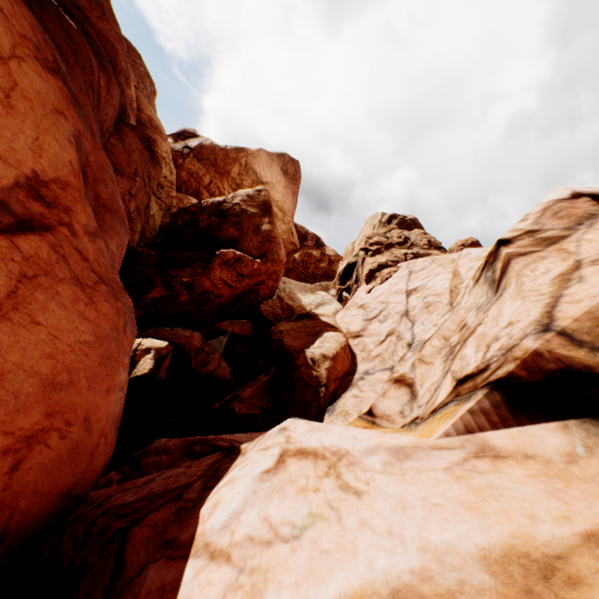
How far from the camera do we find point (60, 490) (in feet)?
20.3

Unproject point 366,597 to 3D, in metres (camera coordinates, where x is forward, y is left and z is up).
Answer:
(2.74, -0.61, -2.73)

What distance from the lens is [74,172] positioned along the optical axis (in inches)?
281

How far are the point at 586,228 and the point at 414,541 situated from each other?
22.3ft

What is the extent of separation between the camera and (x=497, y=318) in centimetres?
581

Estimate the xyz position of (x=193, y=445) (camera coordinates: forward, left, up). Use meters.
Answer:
(9.20, 3.26, -4.47)

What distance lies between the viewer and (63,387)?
6.30 m

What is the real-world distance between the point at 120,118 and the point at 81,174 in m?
18.5

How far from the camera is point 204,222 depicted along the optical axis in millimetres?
25109

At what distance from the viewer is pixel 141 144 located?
23.3 meters

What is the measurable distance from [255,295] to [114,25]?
2119 cm

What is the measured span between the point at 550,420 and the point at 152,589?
5.40 m

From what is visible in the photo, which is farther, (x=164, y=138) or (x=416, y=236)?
(x=416, y=236)

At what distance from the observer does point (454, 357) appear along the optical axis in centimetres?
668

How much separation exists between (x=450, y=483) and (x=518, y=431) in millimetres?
1253

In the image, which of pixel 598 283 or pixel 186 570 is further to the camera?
pixel 598 283

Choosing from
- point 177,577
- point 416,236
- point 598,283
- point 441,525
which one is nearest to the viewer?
point 441,525

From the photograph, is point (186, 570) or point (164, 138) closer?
point (186, 570)

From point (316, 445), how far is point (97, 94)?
14.6m

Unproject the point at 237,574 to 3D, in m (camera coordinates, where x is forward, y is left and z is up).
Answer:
(3.21, 0.67, -2.94)

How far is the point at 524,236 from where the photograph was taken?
683 cm

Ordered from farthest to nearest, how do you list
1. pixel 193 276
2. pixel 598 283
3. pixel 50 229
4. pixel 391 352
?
pixel 193 276, pixel 391 352, pixel 50 229, pixel 598 283

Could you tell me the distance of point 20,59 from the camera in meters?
6.30
